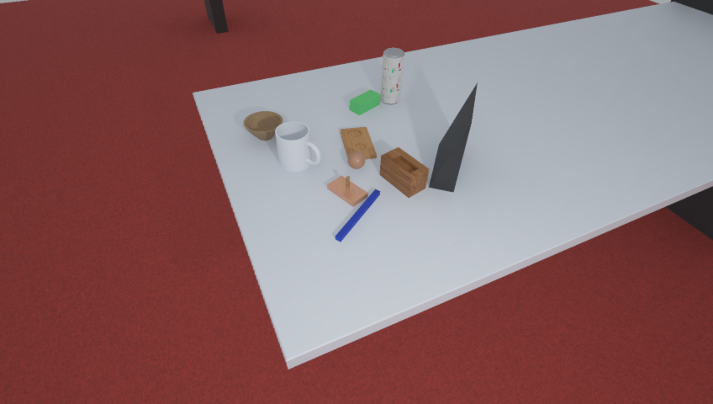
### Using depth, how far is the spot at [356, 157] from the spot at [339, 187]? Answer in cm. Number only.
8.0

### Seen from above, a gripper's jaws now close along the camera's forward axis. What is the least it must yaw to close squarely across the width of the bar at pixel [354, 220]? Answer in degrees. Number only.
59

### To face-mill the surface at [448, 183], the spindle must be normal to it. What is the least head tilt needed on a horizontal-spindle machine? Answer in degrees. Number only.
0

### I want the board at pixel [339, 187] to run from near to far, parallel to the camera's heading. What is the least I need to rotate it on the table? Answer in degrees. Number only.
47

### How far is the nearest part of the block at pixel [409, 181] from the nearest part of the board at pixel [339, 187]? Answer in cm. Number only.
6.3

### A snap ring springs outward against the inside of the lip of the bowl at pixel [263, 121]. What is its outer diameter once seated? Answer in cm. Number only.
8.0

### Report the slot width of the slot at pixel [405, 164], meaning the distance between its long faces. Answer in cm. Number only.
2.4

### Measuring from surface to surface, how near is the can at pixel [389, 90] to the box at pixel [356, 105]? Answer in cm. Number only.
1.0

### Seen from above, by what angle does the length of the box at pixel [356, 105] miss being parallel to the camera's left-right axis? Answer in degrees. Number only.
45

